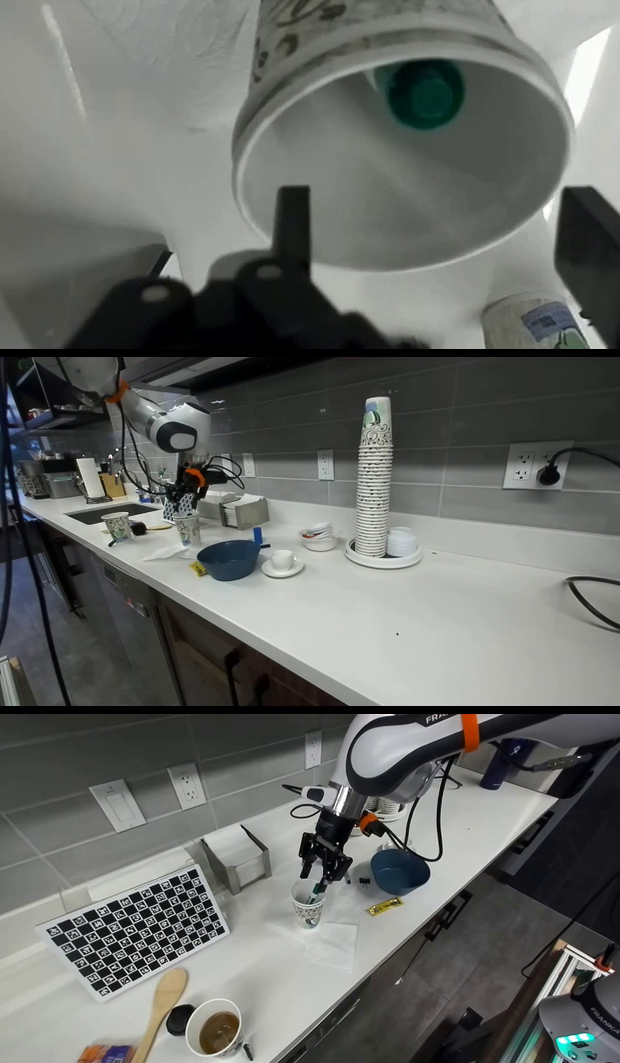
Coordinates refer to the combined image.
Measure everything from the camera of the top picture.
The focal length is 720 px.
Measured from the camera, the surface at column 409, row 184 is 23.1 centimetres away.
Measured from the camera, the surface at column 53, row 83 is 30.7 centimetres away.
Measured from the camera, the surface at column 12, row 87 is 30.6 centimetres away.
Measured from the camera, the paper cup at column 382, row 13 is 16.3 centimetres away.
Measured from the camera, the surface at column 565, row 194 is 16.1 centimetres away.
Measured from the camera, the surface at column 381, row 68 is 16.4 centimetres away.
